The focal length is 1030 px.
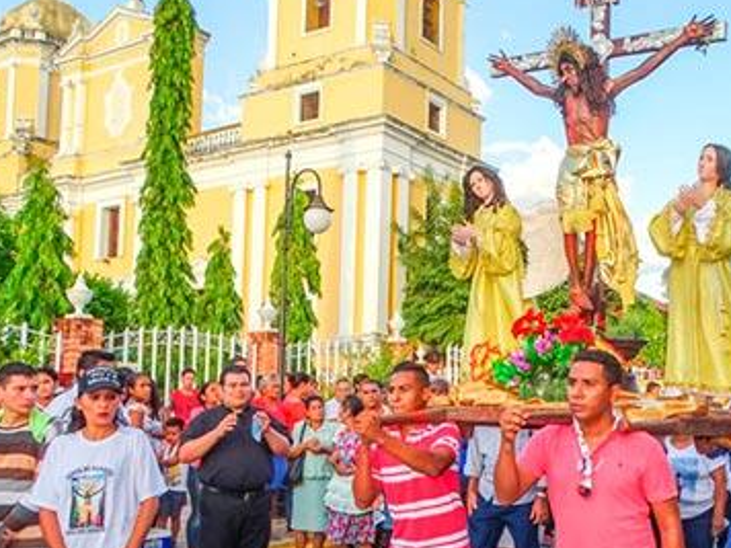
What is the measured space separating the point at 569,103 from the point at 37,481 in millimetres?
7461

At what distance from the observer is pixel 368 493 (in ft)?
17.5

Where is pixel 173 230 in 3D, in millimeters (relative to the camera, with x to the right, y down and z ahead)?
(-4168, -940, 23029)

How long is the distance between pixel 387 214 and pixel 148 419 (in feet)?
66.8

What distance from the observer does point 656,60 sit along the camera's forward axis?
11.4 metres

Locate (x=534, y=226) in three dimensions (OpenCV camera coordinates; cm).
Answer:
(180, -50, 1083)

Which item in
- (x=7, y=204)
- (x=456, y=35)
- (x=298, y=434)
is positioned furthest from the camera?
(x=7, y=204)

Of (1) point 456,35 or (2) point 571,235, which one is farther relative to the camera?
(1) point 456,35

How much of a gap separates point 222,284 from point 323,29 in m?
10.1

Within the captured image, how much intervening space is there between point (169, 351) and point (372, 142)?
1557cm

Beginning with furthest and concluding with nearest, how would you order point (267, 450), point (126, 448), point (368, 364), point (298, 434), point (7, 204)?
point (7, 204)
point (368, 364)
point (298, 434)
point (267, 450)
point (126, 448)

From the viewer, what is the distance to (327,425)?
1003 cm

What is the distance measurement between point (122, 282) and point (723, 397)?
3073cm

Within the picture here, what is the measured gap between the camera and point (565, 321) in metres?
5.96

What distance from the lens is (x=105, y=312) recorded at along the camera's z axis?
29592 millimetres

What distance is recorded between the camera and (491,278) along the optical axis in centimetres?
876

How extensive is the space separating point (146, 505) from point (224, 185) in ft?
95.3

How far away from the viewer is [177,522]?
35.9ft

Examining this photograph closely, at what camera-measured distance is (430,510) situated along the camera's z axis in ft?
16.5

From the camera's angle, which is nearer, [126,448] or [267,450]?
[126,448]

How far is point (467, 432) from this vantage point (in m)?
6.30

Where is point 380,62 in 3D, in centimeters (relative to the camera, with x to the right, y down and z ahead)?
(46, -605, 2958)

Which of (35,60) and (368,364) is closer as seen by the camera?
(368,364)
